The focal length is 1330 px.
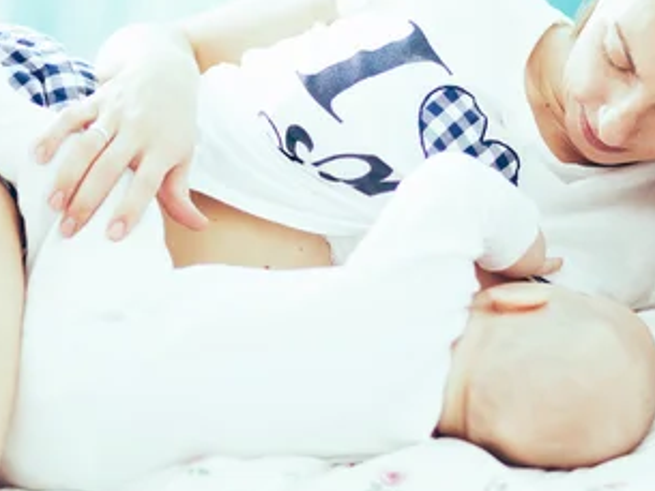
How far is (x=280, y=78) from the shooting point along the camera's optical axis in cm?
127

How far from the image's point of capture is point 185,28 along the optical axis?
4.67ft

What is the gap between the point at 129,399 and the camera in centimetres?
94

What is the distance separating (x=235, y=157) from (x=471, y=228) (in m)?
0.25

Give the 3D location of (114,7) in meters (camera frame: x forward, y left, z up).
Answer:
(2.19, 0.35, 0.39)

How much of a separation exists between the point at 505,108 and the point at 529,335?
38 cm

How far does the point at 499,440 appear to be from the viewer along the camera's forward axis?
100 cm

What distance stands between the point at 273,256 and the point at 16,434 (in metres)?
0.31

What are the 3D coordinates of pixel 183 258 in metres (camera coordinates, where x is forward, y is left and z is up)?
(1.13, 0.12, -0.01)

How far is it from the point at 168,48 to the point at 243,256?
23 centimetres

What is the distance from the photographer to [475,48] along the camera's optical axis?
1.36 meters

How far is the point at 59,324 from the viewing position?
3.11 ft

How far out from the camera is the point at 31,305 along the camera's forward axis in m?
0.97

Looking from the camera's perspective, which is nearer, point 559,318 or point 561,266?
point 559,318

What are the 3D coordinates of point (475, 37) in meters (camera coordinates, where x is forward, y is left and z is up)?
(1.36, -0.15, 0.22)

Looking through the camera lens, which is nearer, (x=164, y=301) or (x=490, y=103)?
(x=164, y=301)

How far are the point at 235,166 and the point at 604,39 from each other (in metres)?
0.36

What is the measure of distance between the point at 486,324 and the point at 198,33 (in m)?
0.55

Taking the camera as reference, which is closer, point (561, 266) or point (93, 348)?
point (93, 348)

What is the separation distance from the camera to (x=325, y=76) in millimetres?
1260

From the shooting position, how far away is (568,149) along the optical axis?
4.40 feet
